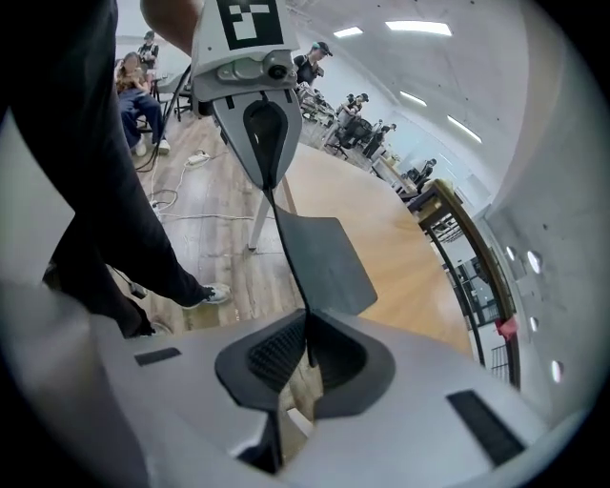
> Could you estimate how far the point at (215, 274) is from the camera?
0.818 metres
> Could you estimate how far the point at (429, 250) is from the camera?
0.598 metres
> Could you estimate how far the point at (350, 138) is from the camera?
2.879 metres
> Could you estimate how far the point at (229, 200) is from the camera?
1.160 metres
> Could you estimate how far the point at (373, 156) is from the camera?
4.017 metres
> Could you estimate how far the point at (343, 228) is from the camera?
0.327 metres
